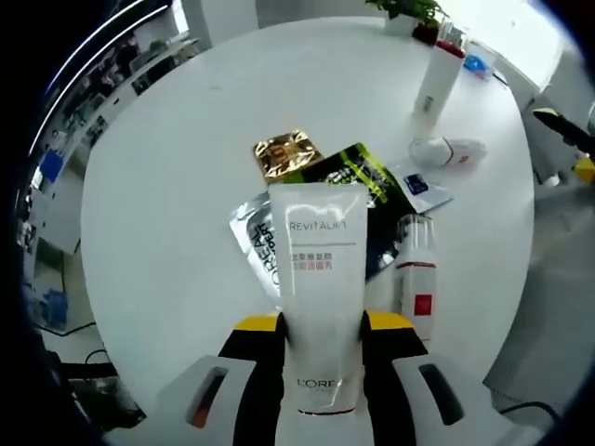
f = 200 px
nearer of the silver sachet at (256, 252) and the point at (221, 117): silver sachet at (256, 252)
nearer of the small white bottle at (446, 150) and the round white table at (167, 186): small white bottle
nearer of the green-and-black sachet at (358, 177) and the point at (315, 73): green-and-black sachet at (358, 177)
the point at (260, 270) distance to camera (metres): 0.16
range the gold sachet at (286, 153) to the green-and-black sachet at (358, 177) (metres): 0.08
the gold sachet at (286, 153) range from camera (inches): 8
